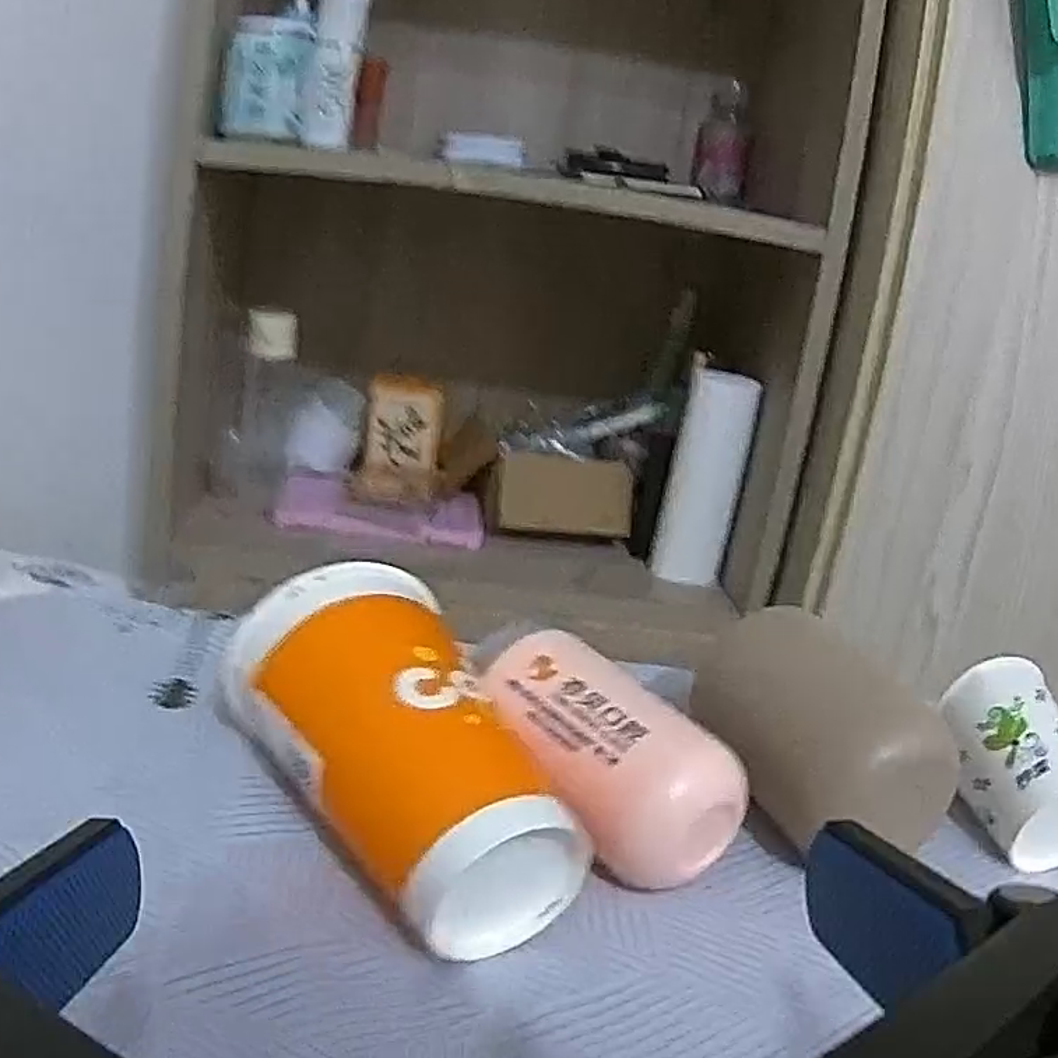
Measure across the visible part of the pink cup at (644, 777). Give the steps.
Real span ≈ 10.9 cm
Edge pixels: (543, 629), (708, 869)
Span in pixels = √((708 - 543)² + (869 - 629)²) = 291 px
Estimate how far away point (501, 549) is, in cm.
86.4
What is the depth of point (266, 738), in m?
0.369
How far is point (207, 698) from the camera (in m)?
0.433
